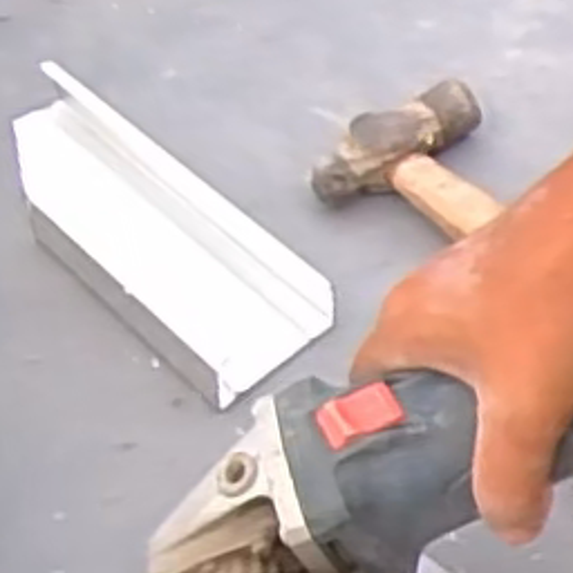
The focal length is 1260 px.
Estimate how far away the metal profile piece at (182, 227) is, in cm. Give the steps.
Edge pixels: (41, 66), (329, 332)
Real size ~ 20.7 cm
Apparent size = sqrt((329 - 41)**2 + (332 - 66)**2) = 392 px
Distance = focal length * real size / apparent size = 1260 * 20.7 / 392 = 66.5 cm
